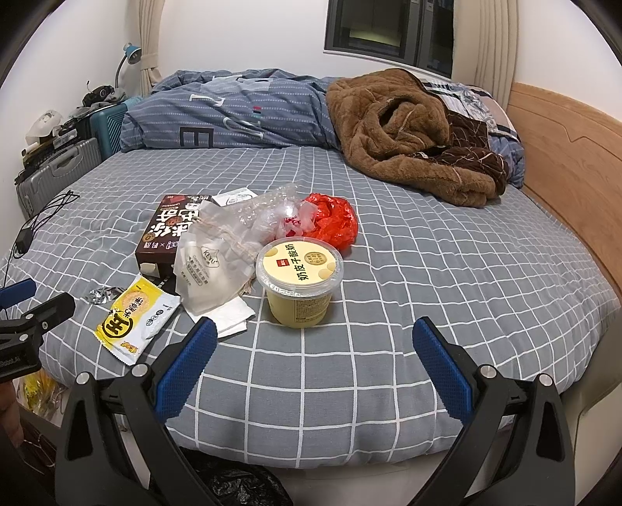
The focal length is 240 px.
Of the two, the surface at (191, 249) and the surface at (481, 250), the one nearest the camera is the surface at (191, 249).
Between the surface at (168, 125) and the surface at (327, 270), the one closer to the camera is the surface at (327, 270).
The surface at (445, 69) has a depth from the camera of 92.1 centimeters.
